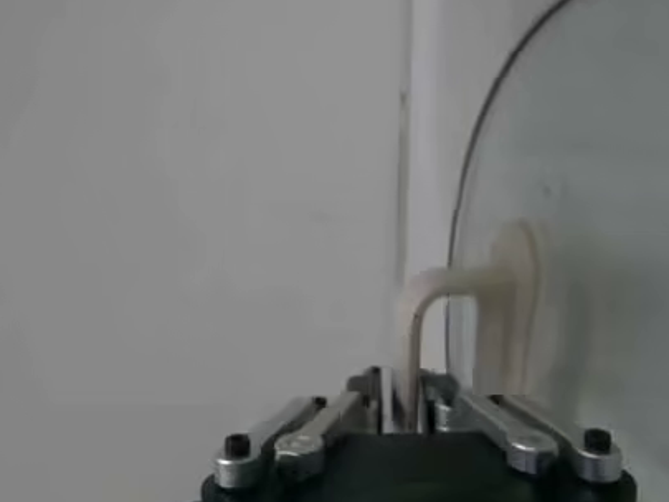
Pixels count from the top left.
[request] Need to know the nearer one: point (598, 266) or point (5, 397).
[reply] Point (598, 266)
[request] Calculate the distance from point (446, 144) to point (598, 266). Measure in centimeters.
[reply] 19.1 cm
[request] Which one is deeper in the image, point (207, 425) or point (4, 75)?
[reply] Point (207, 425)
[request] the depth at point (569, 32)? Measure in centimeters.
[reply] 20.3 cm
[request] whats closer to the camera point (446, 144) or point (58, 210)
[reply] Point (446, 144)
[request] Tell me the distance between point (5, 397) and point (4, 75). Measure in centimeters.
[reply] 26.9 cm
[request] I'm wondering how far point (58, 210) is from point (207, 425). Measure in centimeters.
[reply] 22.9 cm
